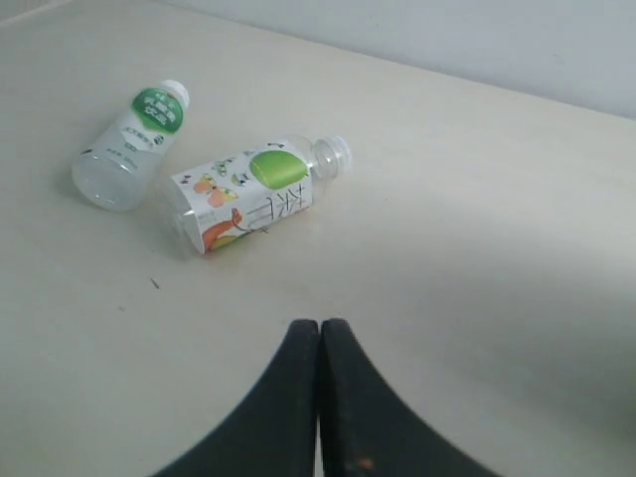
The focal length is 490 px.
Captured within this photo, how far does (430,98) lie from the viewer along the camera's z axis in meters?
0.640

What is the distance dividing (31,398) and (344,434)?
343mm

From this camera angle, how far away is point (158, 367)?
1.160 feet

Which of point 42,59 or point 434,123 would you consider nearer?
point 434,123

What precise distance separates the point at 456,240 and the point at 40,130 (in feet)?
1.614

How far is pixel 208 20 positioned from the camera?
0.840 metres

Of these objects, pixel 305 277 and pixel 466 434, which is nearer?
pixel 466 434

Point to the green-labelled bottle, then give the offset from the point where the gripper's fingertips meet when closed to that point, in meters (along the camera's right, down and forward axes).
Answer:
(126,148), offset (-0.177, -0.099, 0.334)

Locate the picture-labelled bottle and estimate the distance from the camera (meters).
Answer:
(249,194), 0.412 meters

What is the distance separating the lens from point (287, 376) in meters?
0.088

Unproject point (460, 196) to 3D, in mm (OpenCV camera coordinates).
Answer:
(145, -24, 494)

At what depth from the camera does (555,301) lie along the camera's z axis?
15.56 inches

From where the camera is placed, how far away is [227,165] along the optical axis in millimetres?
424

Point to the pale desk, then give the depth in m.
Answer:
(477, 258), 0.431 m

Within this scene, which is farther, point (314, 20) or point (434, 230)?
point (314, 20)

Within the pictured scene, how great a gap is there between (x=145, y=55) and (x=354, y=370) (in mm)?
751

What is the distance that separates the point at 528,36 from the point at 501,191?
24.7cm

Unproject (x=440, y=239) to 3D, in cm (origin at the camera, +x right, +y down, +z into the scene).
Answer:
(11.4, 1.9, 44.9)

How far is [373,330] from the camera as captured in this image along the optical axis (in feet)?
1.227

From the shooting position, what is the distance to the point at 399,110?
0.619 m
